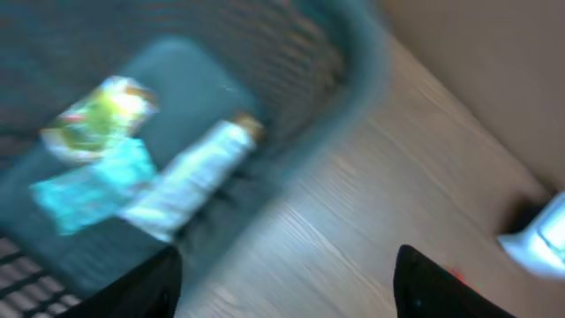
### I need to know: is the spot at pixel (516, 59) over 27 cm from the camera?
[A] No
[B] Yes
B

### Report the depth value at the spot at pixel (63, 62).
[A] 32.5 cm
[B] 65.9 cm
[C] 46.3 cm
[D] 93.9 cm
A

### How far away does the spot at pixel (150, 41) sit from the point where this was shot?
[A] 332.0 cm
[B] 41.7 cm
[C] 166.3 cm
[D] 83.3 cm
B

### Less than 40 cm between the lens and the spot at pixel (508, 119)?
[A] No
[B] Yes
A

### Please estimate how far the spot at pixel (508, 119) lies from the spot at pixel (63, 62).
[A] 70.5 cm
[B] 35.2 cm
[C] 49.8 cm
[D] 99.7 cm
A

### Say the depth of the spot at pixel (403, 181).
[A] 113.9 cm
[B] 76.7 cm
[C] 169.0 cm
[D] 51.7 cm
D

